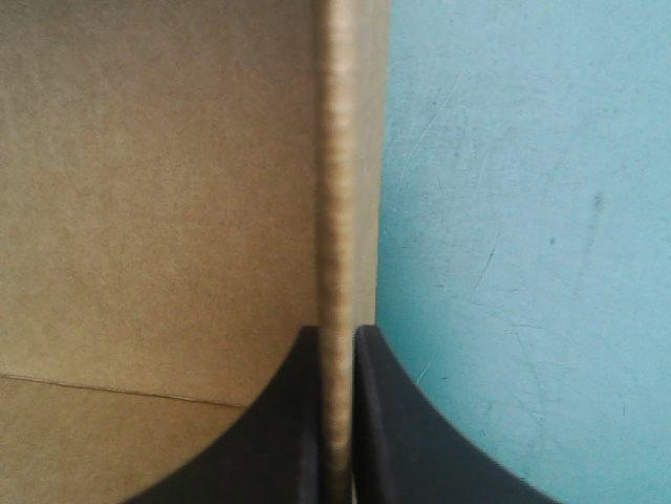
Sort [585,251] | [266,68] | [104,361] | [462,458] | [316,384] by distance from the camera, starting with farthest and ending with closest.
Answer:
1. [585,251]
2. [104,361]
3. [266,68]
4. [316,384]
5. [462,458]

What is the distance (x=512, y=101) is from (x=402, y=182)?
8.8 centimetres

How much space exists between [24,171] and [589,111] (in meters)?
0.313

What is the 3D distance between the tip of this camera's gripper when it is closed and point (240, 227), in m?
0.071

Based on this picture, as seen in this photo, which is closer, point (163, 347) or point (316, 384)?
point (316, 384)

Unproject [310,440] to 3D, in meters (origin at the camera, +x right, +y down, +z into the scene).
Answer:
(-0.003, 0.031, 0.075)

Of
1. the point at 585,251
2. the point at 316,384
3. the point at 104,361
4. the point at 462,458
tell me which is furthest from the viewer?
the point at 585,251

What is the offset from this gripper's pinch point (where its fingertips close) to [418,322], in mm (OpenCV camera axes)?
(52, 28, 205)

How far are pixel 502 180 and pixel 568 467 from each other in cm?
17.4

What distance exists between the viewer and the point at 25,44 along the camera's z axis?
17.1cm

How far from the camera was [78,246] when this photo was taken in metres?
0.189

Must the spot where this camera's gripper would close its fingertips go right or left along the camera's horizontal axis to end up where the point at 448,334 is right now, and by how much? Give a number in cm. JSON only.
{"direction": "right", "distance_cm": 7.0}

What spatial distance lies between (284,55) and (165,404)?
13.7 cm

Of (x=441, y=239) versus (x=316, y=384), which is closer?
(x=316, y=384)

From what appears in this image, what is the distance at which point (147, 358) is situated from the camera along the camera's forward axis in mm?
198

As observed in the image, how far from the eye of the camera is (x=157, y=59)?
0.536 feet

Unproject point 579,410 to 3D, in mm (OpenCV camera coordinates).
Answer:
(143, 106, 305)

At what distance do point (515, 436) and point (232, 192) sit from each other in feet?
0.778

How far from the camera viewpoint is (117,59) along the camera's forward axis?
0.166 metres

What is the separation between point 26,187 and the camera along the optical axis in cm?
18.6

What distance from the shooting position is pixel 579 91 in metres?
0.334

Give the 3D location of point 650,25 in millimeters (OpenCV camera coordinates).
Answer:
(201, -129, 333)

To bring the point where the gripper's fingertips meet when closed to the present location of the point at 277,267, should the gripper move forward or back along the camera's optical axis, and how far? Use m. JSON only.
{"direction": "forward", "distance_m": 0.055}

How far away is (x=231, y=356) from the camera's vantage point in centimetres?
19.2

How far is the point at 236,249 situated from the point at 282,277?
0.061 ft

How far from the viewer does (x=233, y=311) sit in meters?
0.186

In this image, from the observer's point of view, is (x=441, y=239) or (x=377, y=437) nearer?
(x=377, y=437)
